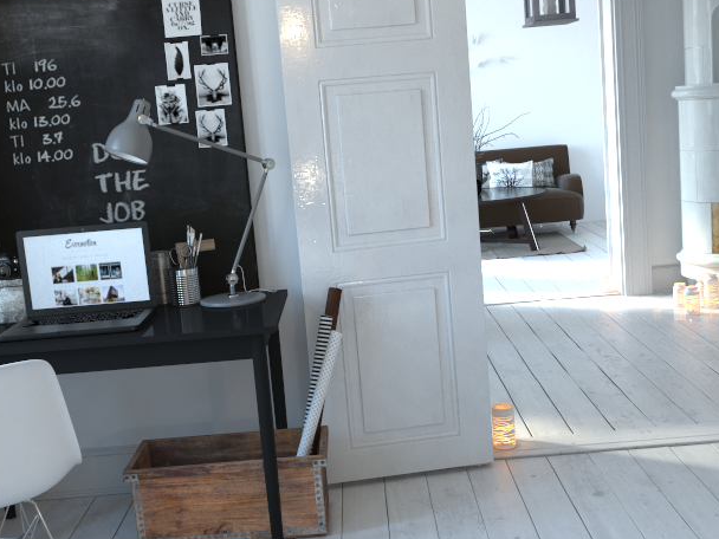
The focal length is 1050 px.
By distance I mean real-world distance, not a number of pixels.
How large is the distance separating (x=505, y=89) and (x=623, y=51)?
4036mm

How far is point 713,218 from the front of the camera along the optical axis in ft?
21.1

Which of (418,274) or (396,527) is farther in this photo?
(418,274)

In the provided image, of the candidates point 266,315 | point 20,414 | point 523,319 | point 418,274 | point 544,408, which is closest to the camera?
point 20,414

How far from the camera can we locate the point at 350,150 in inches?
146

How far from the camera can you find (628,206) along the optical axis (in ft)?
22.6

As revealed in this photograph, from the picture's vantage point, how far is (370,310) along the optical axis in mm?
3806

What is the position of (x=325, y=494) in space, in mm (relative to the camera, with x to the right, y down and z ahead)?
(-115, 766, 3553)

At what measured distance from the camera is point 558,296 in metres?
7.11

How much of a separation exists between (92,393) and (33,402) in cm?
127

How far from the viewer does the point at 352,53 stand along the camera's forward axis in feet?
12.0

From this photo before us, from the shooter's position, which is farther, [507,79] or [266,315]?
[507,79]

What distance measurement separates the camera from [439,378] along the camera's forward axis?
3886 mm

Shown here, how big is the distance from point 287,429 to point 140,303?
27.1 inches

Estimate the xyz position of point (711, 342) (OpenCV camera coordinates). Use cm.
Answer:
(187, 39, 560)

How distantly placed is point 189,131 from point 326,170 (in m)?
0.52

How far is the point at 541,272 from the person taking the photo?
8168 mm

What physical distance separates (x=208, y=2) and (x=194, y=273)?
963 millimetres

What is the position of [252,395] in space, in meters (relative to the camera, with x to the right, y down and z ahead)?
(-0.41, 0.48, 3.99)

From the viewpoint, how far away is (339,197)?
374 cm

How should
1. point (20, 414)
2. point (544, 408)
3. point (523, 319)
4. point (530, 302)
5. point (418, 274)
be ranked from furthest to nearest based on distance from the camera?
point (530, 302) > point (523, 319) > point (544, 408) > point (418, 274) > point (20, 414)

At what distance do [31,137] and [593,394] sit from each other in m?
2.70

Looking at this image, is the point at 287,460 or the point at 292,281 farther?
the point at 292,281
